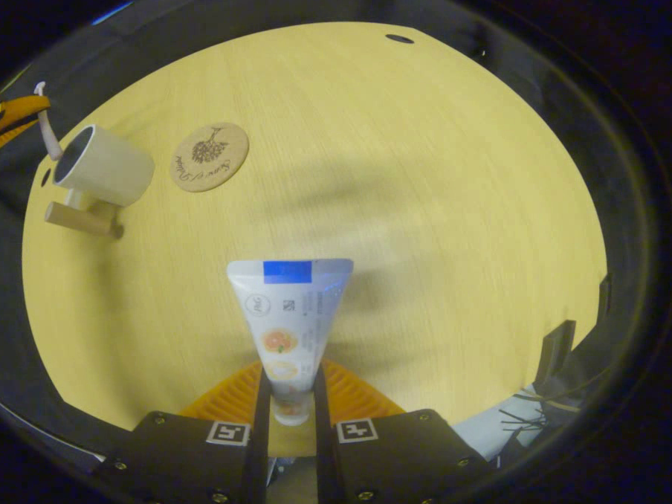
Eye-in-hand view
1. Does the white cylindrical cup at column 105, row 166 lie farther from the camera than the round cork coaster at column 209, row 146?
no
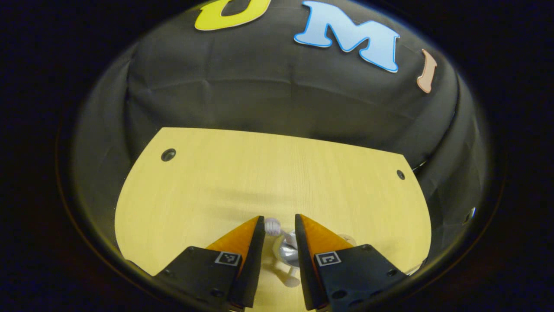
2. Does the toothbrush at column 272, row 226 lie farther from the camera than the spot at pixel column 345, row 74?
no
